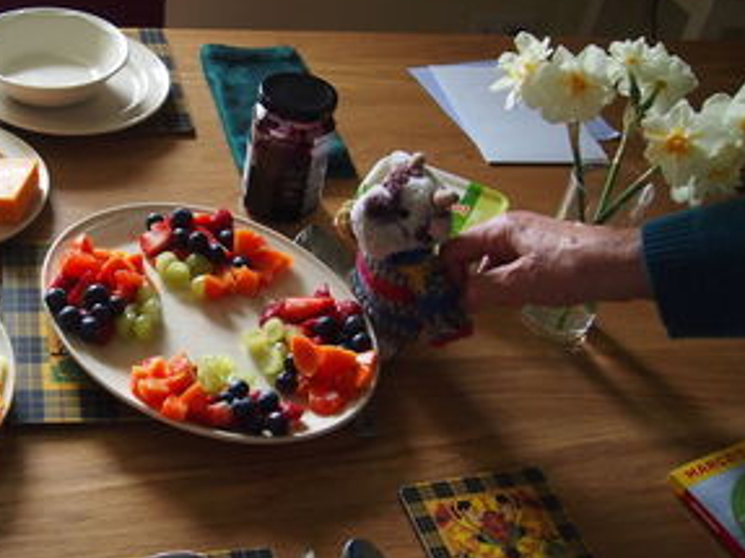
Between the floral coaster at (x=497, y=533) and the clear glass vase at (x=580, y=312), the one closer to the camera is the floral coaster.
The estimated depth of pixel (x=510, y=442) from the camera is 1030 mm.
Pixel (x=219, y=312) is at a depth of 1106 mm.
